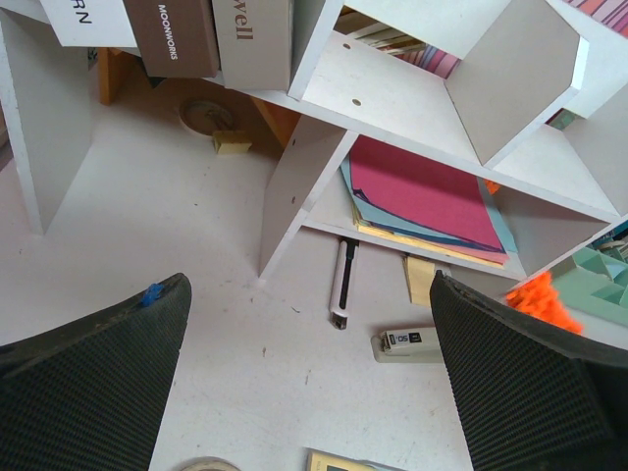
Query: Need to know the nearer one: point (95, 98) or point (561, 452). Answer in a sentence.
Result: In this photo, of point (95, 98) and point (561, 452), the one closer to the camera is point (561, 452).
Query: Need to know the nearer one: point (238, 179) or point (390, 21). Answer in a sentence.
Result: In this photo, of point (238, 179) and point (390, 21), the one closer to the camera is point (390, 21).
Query: Need to know the nearer one: point (321, 390) or point (393, 290). Answer in a sentence.
Result: In this photo, of point (321, 390) and point (393, 290), the one closer to the camera is point (321, 390).
Query: What's the spatial distance between point (561, 452) and point (95, 98)? Answer in a sentence.
Result: Going straight from point (561, 452) to point (95, 98) covers 63.6 centimeters.
